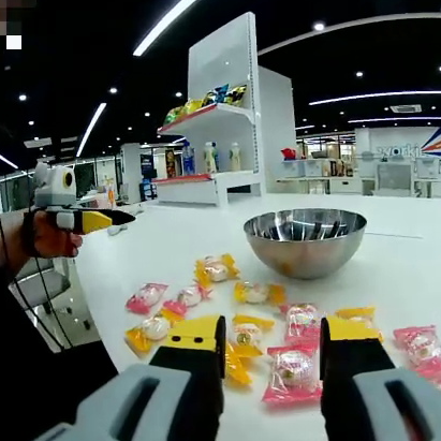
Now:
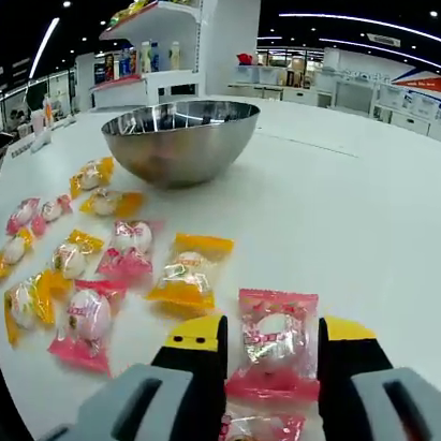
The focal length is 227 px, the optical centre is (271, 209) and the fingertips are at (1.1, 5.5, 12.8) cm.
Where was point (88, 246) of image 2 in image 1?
[258, 325]
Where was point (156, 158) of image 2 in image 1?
[301, 260]
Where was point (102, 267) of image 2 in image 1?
[289, 337]
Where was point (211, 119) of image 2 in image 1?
[322, 225]
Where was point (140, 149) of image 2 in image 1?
[287, 253]
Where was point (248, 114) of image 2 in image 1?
[355, 221]
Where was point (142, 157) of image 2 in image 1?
[289, 258]
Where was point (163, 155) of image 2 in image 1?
[307, 258]
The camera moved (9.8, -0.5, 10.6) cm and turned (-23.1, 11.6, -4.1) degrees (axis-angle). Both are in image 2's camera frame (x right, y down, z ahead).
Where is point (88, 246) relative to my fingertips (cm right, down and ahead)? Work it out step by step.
In image 1: (258, 325)
Lens distortion: too large to triangulate
Estimated depth ≈ 15.3 cm
Right of the camera ≈ -16.5 cm
Down from the camera ≈ 3.3 cm
Offset = (right, down, depth) - fingertips = (-16.5, 3.3, 15.3) - (1.1, 5.5, 12.8) = (-17.6, -2.2, 2.5) cm
If I closed now, would that point be between the fingertips? no
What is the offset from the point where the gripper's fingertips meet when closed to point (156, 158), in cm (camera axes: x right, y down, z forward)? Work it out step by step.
In image 1: (301, 260)
Lens distortion: too large to triangulate
Estimated depth ≈ 18.6 cm
Right of the camera ≈ -10.7 cm
Down from the camera ≈ -4.7 cm
Offset = (right, down, depth) - fingertips = (-10.7, -4.7, 18.6) - (1.1, 5.5, 12.8) = (-11.8, -10.2, 5.8) cm
If I closed now, would that point be between the fingertips? no
